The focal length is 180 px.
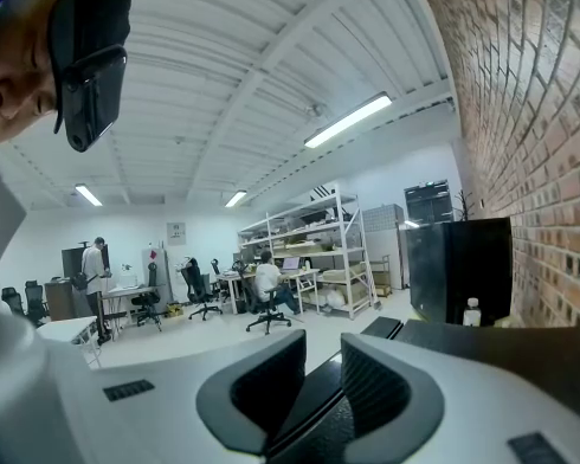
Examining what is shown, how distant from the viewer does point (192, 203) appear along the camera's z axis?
444.3cm

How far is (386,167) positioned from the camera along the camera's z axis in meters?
3.36

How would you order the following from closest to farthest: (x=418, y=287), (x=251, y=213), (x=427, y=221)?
(x=418, y=287), (x=427, y=221), (x=251, y=213)

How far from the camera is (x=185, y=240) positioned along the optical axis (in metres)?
4.25

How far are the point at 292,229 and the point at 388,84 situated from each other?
113.52 inches

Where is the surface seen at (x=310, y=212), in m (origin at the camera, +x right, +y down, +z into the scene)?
(0.398, -0.385, 3.452)

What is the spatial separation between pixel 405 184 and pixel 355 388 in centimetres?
397.2

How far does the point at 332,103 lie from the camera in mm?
2020

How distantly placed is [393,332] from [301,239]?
316.6cm

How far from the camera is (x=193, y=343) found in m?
2.14

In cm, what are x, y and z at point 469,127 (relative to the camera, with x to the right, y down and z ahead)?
(163.4, -105.0, 104.9)

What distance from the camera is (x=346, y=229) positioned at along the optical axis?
2.54 metres

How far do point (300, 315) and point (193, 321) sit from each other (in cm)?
201.2

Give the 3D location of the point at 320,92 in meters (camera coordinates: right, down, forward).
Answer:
(0.305, -1.675, 1.835)

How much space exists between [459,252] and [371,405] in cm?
75.5

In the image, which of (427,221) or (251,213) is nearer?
(427,221)

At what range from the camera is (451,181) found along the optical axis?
2434 millimetres

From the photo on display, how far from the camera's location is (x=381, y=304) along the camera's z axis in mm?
2604

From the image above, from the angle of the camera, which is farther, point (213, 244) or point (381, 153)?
point (213, 244)

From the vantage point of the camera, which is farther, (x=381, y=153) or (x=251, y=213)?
(x=251, y=213)

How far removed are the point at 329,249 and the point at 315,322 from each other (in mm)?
1184

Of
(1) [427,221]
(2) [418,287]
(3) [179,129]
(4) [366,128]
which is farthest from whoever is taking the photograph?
(1) [427,221]

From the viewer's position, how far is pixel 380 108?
1499 mm
